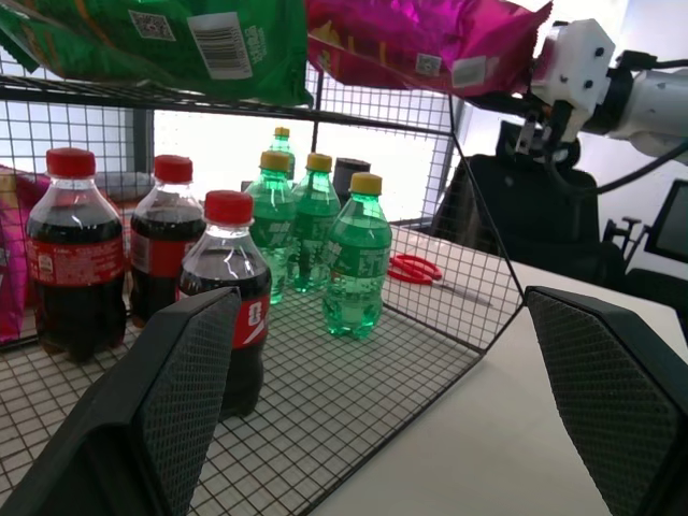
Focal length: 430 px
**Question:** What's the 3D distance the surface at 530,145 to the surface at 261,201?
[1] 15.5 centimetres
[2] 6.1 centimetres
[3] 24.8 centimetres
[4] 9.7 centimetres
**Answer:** 3

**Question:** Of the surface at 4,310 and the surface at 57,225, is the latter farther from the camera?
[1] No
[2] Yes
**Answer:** 1

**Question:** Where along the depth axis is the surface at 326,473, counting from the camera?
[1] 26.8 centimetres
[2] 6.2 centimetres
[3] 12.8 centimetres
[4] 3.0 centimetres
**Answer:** 1

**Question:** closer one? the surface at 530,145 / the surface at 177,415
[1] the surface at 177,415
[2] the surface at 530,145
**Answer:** 1

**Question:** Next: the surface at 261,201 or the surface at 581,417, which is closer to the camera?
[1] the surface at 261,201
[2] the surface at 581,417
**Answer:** 2

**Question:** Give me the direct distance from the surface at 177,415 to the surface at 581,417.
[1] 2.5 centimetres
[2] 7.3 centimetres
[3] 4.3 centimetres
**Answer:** 2

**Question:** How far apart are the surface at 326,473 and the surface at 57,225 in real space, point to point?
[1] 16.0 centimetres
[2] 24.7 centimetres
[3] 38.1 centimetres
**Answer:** 2

